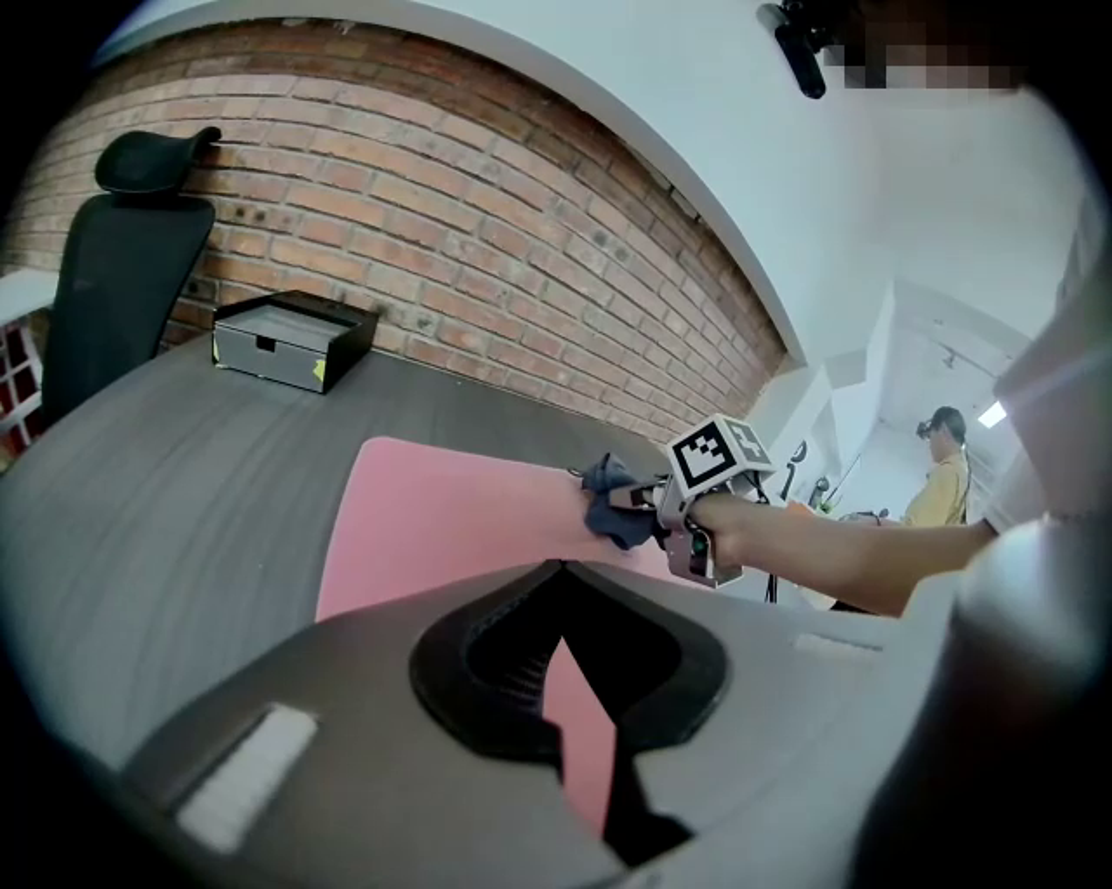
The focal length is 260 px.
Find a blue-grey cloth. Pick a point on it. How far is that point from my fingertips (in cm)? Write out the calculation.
Where the fingertips would meet: at (576, 560), depth: about 11.0 cm
Blue-grey cloth: at (628, 526), depth: about 31.9 cm
Ahead = object depth - fingertip depth = 31.9 - 11.0 = 20.9 cm
Right of the fingertips: about 8.1 cm
Down from the fingertips: about 5.7 cm
Total distance = sqrt(ahead^2 + right^2 + down^2) = sqrt(20.9^2 + 8.1^2 + 5.7^2) = 23.1 cm
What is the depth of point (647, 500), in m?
0.290
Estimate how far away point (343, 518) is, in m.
0.182
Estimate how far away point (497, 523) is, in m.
0.273
